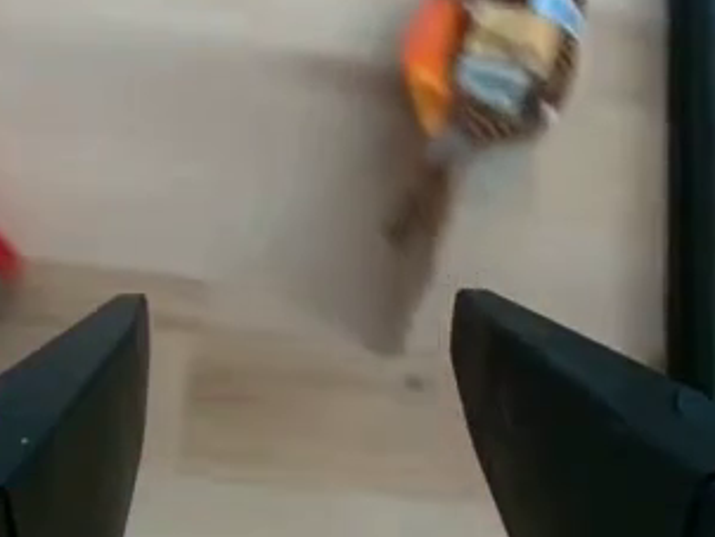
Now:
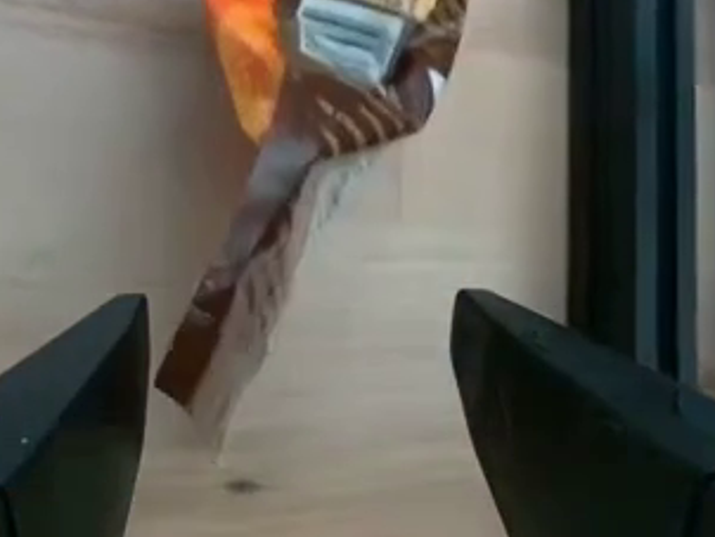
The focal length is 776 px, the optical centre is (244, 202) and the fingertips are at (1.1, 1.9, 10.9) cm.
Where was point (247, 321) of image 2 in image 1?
[411, 267]
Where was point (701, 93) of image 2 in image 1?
out of view
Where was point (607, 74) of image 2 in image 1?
[698, 121]
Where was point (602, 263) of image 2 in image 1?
[692, 257]
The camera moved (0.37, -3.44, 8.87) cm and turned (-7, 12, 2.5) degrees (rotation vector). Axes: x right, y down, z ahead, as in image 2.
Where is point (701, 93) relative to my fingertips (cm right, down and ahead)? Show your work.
Match in image 1: out of view, so can't triangulate
Depth ≈ 19.8 cm
Right of the camera = (x - centre x) * depth / focal length = (701 - 244) * 19.8 / 776 = 11.7 cm
Down from the camera = (y - centre y) * depth / focal length = (93 - 202) * 19.8 / 776 = -2.8 cm
Offset = (right, down, depth) - fingertips = (11.7, -2.8, 19.8) - (1.1, 1.9, 10.9) = (10.6, -4.7, 8.9) cm
Between the fingers? no
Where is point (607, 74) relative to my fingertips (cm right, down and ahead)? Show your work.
Match in image 1: (698, 121)
Lens distortion: small
Without the rotation = (698, 121) rotated by (7, -12, -2.5) degrees = (502, 20)
Disparity in x = 502 - 607 = -105 px
Pixels from centre = 502 - 244 = 258 px
Depth = (focal length * move right - pixels from centre * move ahead) / disparity = (776 * 0.37 - 258 * 8.87) / (-105) = (287.12 - 2288.46) / (-105) = -2001.34 / (-105) = 19.1 cm
Right of the camera = (x - centre x) * depth / focal length = (607 - 244) * 19.1 / 776 = 8.9 cm
Down from the camera = (y - centre y) * depth / focal length = (74 - 202) * 19.1 / 776 = -3.2 cm
Offset = (right, down, depth) - fingertips = (8.9, -3.2, 19.1) - (1.1, 1.9, 10.9) = (7.8, -5.1, 8.2) cm
Between the fingers? no
